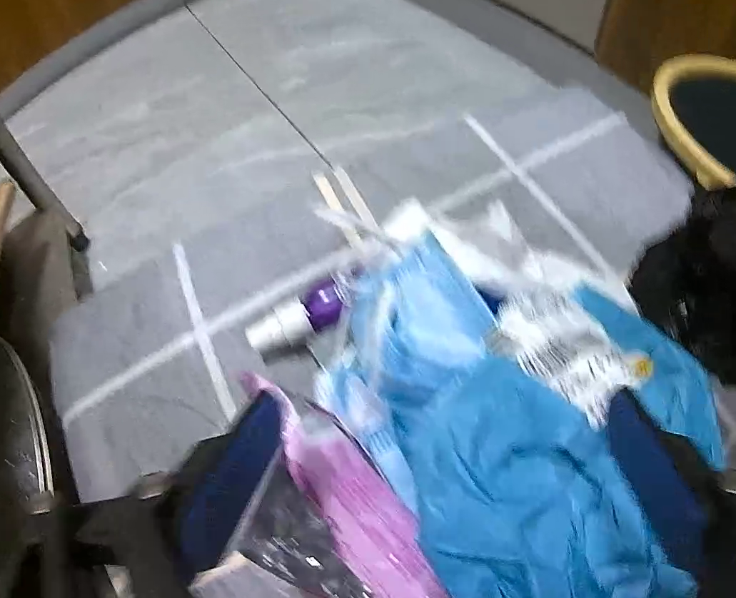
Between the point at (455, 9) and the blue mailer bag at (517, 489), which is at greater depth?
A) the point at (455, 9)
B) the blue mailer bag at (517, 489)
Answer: A
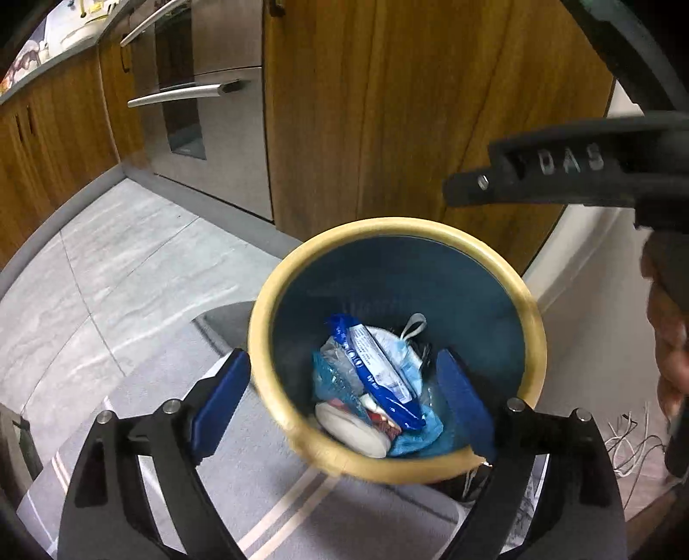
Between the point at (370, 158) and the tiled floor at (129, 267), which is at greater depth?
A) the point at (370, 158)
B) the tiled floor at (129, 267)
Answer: B
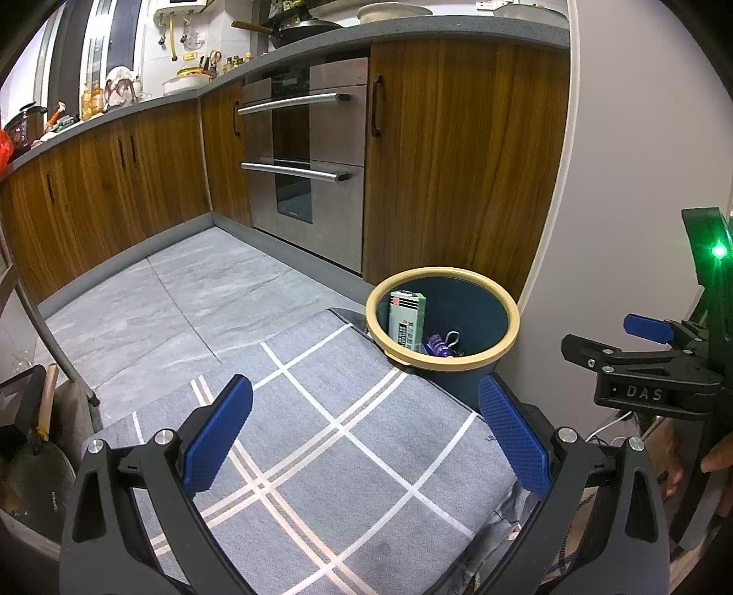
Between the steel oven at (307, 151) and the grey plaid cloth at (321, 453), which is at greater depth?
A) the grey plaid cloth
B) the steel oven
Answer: B
